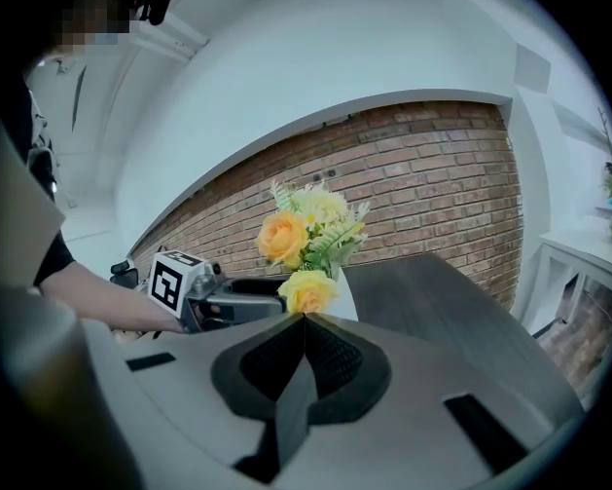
Is the surface at (279, 231) less than 0.05 m from the camera?
(A) No
(B) Yes
(A)
Which would the camera see as farther away: the surface at (379, 313) or the surface at (326, 113)?
(A) the surface at (326, 113)
(B) the surface at (379, 313)
(A)
Measured from the camera, is the surface at (421, 141) farther than the surface at (170, 240)?
(A) Yes
(B) No
(B)
How far does the surface at (421, 141) sit from the surface at (379, 313)?
(A) 1.347 m
(B) 2.545 m
(C) 0.713 m
(C)
